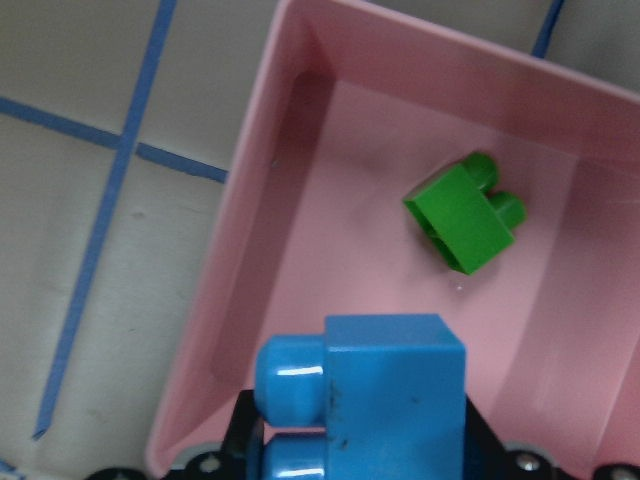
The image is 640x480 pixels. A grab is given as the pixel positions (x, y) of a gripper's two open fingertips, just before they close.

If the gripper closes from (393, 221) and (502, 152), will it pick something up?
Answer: No

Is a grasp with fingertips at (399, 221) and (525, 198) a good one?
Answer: Yes

